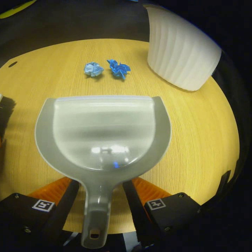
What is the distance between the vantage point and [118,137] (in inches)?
6.66

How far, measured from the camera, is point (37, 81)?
7.98 inches

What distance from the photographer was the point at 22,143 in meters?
0.140

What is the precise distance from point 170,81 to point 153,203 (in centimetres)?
30.1

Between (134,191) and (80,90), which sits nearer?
(134,191)

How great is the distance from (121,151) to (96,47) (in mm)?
405

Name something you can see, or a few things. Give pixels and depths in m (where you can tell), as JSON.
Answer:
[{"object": "dustpan", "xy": [104, 134], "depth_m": 0.166}, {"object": "light wooden tabletop", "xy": [195, 140], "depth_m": 0.216}, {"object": "white ribbed garbage bin", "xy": [181, 52]}]

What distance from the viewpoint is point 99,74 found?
0.787ft

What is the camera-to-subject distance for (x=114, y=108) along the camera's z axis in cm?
17.9

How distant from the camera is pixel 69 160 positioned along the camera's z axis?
14.1cm

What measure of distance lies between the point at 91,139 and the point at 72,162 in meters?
0.049

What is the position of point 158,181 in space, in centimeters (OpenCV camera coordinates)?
(6.1, 10.6, 16.7)

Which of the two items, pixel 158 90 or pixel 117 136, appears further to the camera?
pixel 158 90

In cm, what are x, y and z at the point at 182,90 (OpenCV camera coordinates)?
(16.6, -11.2, 27.5)

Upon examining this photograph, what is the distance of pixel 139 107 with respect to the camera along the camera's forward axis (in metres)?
0.188

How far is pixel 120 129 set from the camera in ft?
0.568

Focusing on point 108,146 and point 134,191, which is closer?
point 134,191

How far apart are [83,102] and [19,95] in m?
0.201
